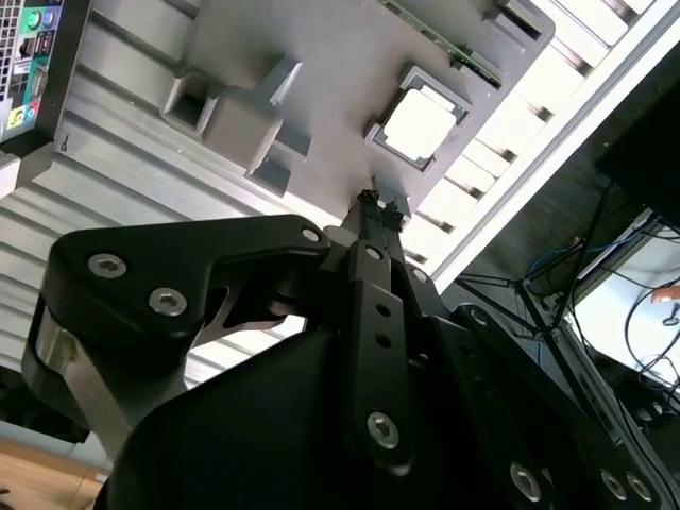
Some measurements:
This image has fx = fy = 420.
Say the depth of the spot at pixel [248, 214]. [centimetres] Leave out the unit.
37.8
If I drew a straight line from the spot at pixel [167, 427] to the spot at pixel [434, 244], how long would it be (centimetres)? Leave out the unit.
35.3
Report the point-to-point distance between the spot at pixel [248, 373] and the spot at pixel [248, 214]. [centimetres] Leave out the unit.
31.9
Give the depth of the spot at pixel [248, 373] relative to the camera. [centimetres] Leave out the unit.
7.1
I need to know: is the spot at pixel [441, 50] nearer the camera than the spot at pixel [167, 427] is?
no
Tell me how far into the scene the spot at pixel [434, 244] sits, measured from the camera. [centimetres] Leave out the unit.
39.0
